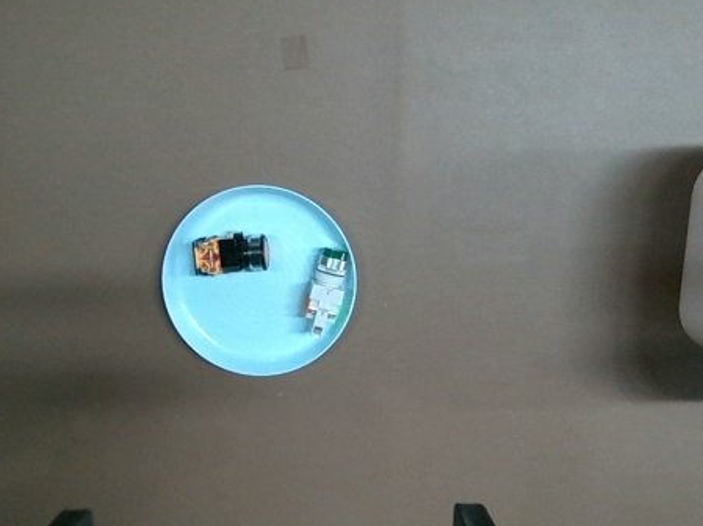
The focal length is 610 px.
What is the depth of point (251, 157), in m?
0.57
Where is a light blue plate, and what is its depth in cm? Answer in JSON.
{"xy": [243, 321], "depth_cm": 59.4}
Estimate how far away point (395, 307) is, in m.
0.60
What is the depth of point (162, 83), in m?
0.55
